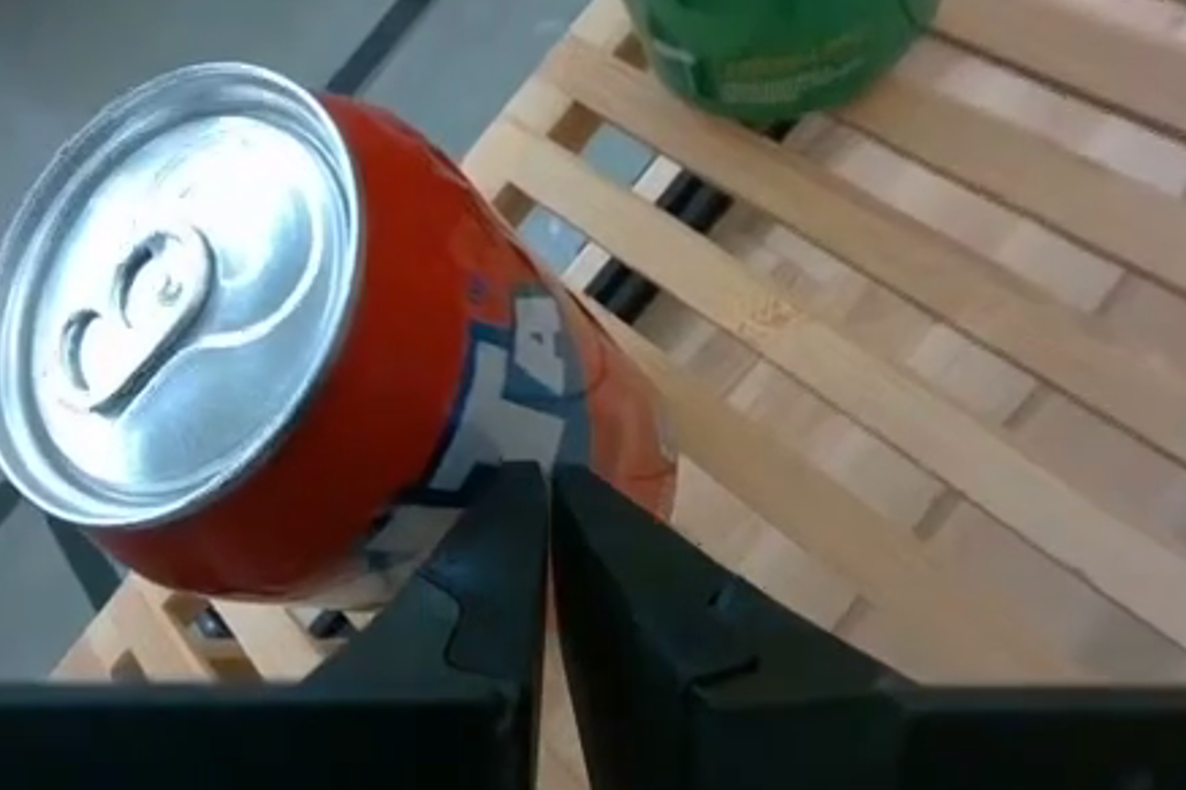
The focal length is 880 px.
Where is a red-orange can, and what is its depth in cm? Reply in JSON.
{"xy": [286, 340], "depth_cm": 9.6}
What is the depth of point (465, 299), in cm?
10.5
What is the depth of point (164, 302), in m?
0.103
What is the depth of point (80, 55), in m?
2.020
